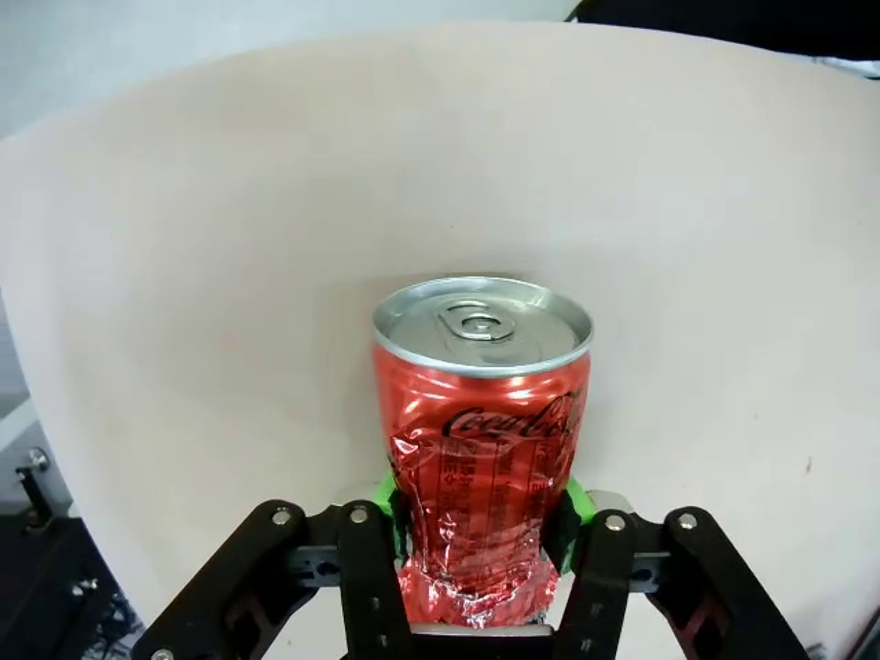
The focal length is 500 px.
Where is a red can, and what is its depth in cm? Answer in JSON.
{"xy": [480, 442], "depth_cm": 11.1}
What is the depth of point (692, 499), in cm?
18.3
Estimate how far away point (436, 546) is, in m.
0.126
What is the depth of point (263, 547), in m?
0.095
